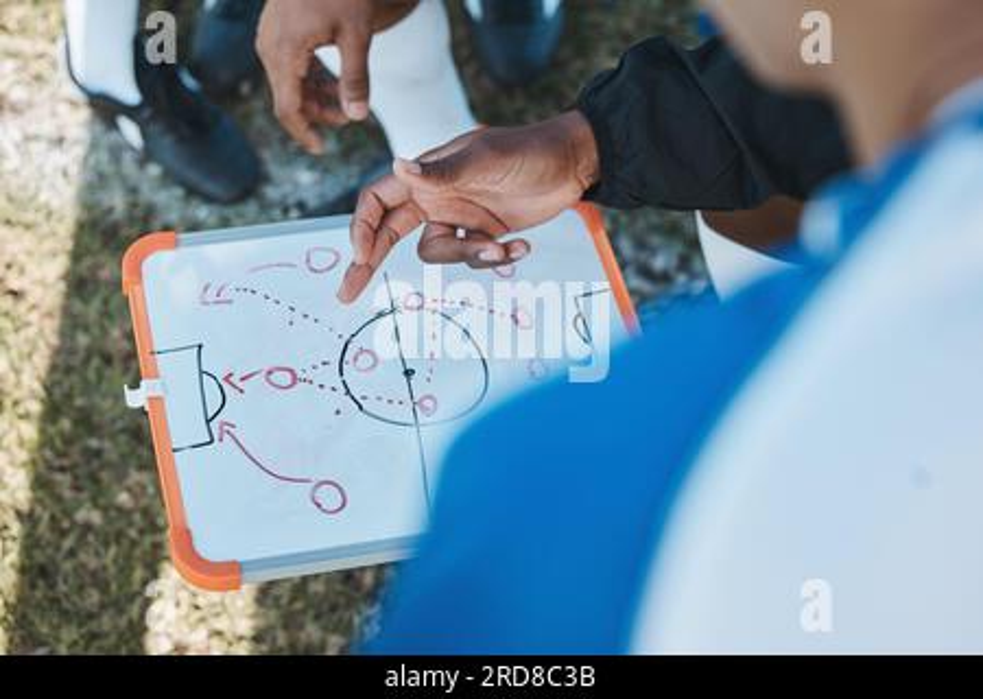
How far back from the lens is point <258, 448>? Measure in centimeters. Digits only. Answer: 139.0
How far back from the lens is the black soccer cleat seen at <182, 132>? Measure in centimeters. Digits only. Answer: 188.0
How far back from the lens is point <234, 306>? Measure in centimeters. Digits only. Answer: 143.9
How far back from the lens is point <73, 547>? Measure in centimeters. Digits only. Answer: 175.9
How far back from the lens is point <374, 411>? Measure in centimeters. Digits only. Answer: 141.0
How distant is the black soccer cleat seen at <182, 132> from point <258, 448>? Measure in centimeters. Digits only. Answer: 59.0
